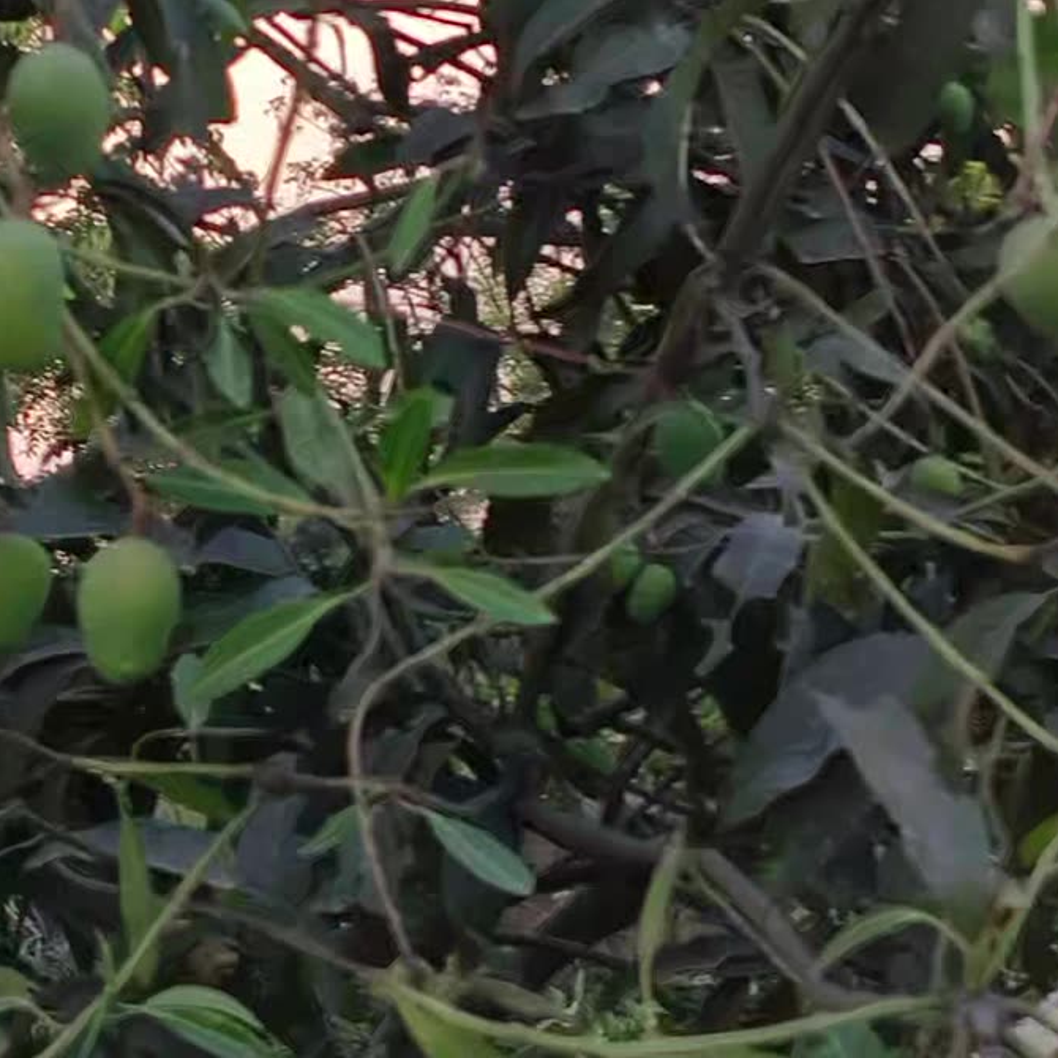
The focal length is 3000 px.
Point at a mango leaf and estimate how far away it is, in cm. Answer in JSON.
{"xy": [918, 798], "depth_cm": 151.7}
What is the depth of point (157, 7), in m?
1.905
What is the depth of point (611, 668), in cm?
211.9
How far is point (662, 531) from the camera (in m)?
2.043
